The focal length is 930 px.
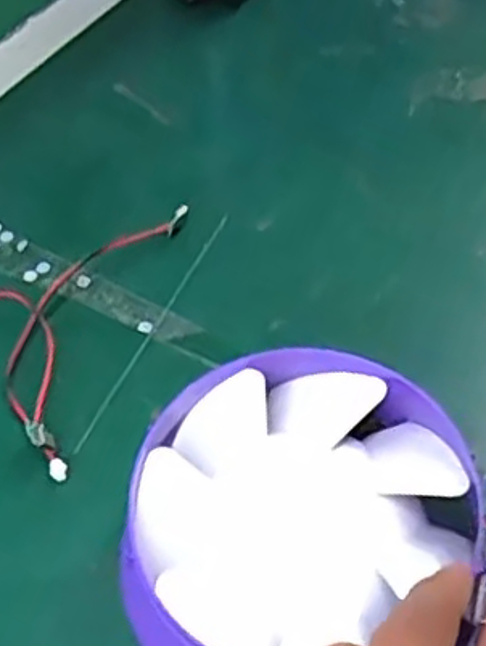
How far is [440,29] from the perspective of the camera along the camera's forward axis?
1.718ft

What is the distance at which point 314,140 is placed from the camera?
0.47 m

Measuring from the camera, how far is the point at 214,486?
313 mm

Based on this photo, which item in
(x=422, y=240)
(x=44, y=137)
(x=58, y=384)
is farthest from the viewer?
(x=44, y=137)

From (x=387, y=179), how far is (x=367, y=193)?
0.50 inches

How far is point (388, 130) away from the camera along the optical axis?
18.53 inches

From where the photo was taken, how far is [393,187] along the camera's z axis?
442 millimetres

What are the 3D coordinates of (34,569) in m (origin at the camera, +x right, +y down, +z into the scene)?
(-0.075, 0.089, 0.337)

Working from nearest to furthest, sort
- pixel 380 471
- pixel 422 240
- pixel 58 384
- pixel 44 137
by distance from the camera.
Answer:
pixel 380 471, pixel 58 384, pixel 422 240, pixel 44 137

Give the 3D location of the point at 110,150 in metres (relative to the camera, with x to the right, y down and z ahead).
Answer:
(-0.067, -0.088, 0.471)

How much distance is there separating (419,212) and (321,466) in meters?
0.16

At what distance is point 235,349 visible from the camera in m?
0.40

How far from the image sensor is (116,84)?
49.0 centimetres

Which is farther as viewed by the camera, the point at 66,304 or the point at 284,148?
the point at 284,148

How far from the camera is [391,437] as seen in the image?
0.33 metres

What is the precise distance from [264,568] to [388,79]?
0.967ft

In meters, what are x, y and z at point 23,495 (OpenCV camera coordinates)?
(-0.083, 0.065, 0.355)

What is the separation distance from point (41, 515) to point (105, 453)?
0.04 metres

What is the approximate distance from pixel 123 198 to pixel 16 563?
0.19m

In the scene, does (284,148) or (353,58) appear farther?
(353,58)

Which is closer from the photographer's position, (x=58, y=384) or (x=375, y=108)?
(x=58, y=384)

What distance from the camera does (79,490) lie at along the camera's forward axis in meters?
0.36
